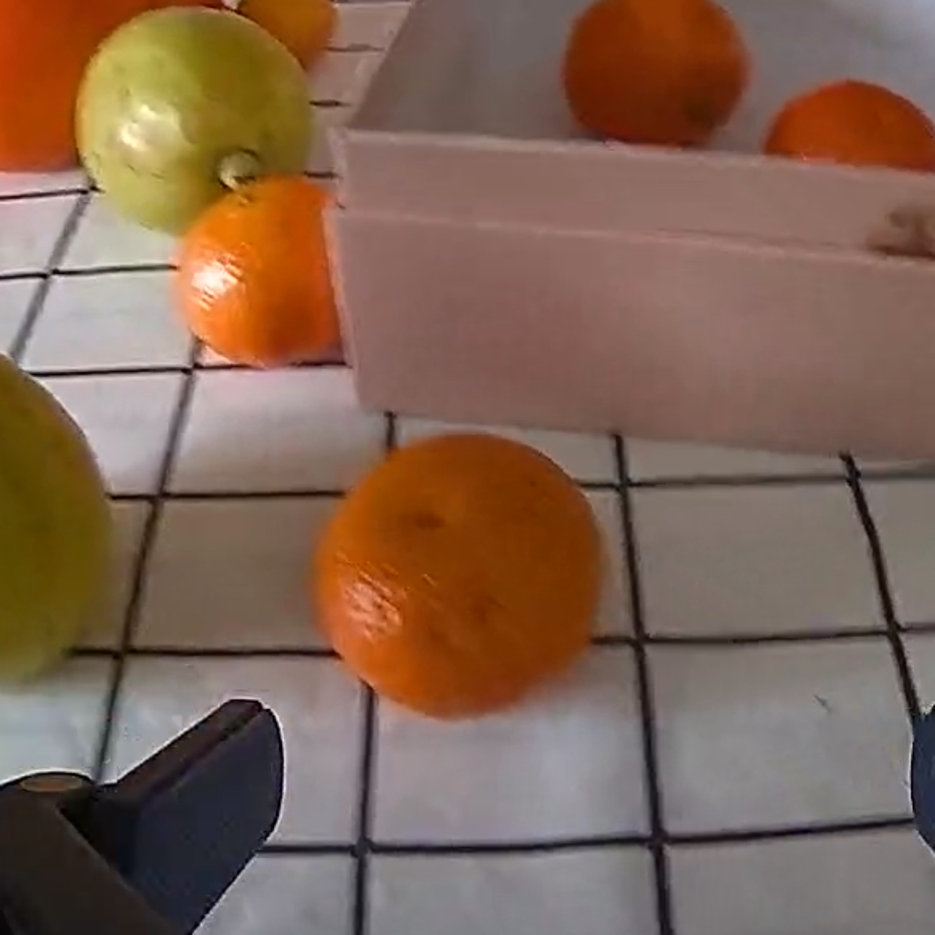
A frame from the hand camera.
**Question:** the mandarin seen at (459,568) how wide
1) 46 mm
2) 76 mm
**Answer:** 1) 46 mm

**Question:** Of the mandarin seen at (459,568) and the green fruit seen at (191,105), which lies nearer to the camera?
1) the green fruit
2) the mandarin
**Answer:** 2) the mandarin

